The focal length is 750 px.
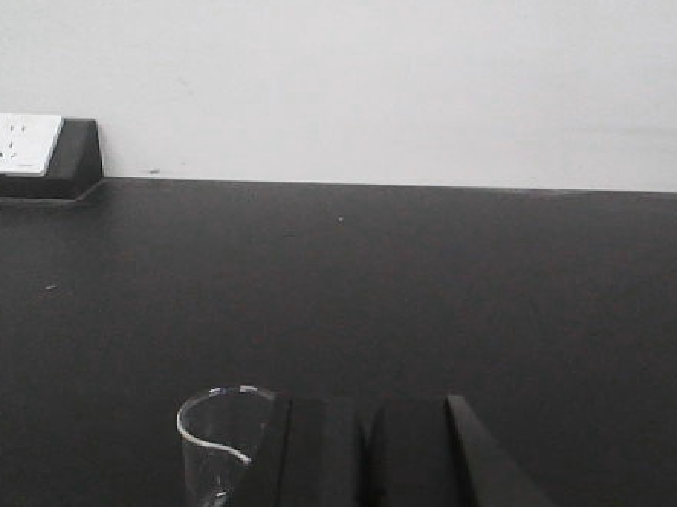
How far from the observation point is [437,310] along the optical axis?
1.863ft

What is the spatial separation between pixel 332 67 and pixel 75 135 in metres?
0.28

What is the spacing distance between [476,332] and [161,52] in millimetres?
490

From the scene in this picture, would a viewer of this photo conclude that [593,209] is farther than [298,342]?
Yes

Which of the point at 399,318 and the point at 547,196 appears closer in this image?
the point at 399,318

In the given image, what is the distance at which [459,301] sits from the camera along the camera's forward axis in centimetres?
58.3

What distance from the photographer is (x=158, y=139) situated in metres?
0.86

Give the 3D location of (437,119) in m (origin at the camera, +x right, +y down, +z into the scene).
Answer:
(0.111, -0.150, 0.844)

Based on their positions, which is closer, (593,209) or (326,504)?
(326,504)

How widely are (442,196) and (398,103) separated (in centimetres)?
11.5

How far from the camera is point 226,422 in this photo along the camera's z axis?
0.42 metres

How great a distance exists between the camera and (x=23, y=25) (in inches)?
32.25

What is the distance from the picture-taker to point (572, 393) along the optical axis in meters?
0.46

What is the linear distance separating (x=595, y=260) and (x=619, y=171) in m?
0.24

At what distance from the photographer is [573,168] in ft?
2.83

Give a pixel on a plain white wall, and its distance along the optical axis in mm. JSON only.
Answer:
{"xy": [492, 48], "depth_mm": 809}

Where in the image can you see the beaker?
(217, 466)

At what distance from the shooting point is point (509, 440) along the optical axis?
16.37 inches

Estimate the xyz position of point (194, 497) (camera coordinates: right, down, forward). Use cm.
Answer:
(-6.8, 11.6, 36.5)
